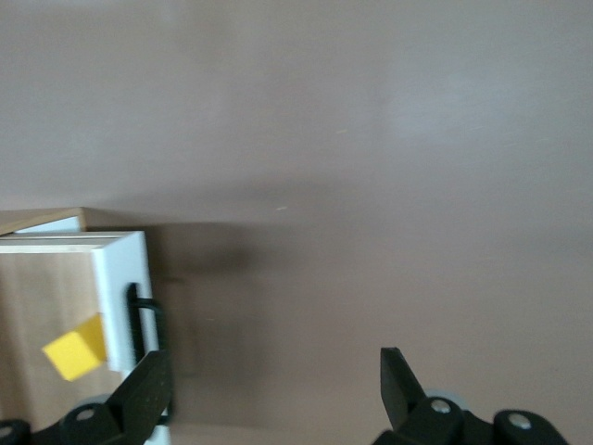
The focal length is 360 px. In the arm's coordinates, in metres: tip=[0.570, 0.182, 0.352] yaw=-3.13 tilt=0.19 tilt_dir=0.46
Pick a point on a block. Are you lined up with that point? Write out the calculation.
Block: pixel (76, 351)
Going straight down, the gripper lands at: (331, 217)
Gap right in the image ≈ -0.293 m
Gap up in the image ≈ -0.140 m
Image right, in the arm's axes = (cos(yaw), sin(yaw)) = (cos(-3.13), sin(-3.13)) = (-1.000, -0.012)
Image up, in the arm's axes = (-sin(yaw), cos(yaw)) = (0.012, -1.000)
Move = gap right * image right + gap up * image up = -0.293 * (-1.000, -0.012) + (-0.140) * (0.012, -1.000) = (0.291, 0.144) m
Goal = tip + move = (0.570, 0.182) + (0.291, 0.144) = (0.861, 0.326) m
Distance to move = sqrt(0.291^2 + 0.144^2) = 0.325 m
Lined up (within 0.02 m)? 0.325 >= 0.02, so no
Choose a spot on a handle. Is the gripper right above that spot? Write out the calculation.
Handle: pixel (135, 319)
Going straight down, the gripper lands at: (331, 217)
Gap right in the image ≈ -0.221 m
Gap up in the image ≈ -0.101 m
Image right, in the arm's axes = (cos(yaw), sin(yaw)) = (cos(-3.13), sin(-3.13)) = (-1.000, -0.012)
Image up, in the arm's axes = (-sin(yaw), cos(yaw)) = (0.012, -1.000)
Move = gap right * image right + gap up * image up = -0.221 * (-1.000, -0.012) + (-0.101) * (0.012, -1.000) = (0.220, 0.104) m
Goal = tip + move = (0.570, 0.182) + (0.220, 0.104) = (0.790, 0.286) m
Distance to move = sqrt(0.220^2 + 0.104^2) = 0.243 m
Lined up (within 0.02 m)? 0.243 >= 0.02, so no
